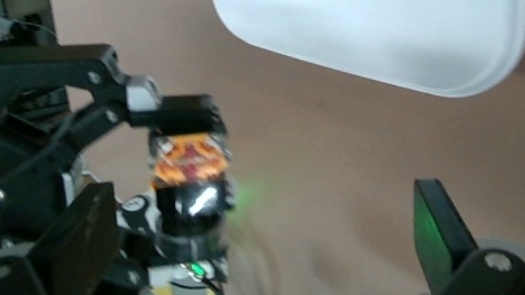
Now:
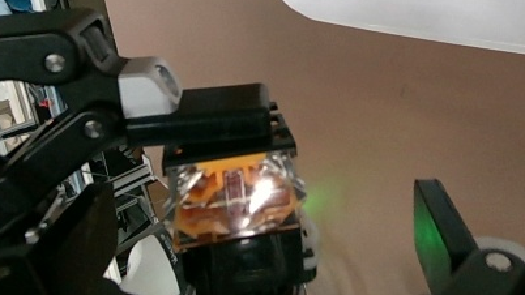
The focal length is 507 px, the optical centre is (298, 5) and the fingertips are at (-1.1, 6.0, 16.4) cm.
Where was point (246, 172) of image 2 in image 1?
[197, 144]
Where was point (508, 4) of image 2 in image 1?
[388, 50]
